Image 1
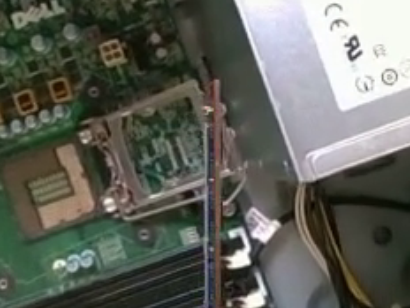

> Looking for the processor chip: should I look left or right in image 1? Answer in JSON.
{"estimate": "left"}
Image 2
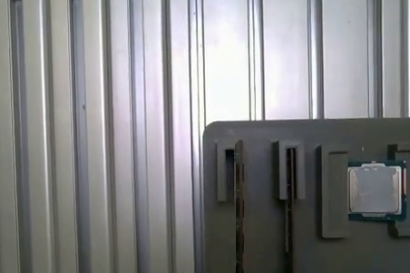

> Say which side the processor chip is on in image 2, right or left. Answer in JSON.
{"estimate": "right"}
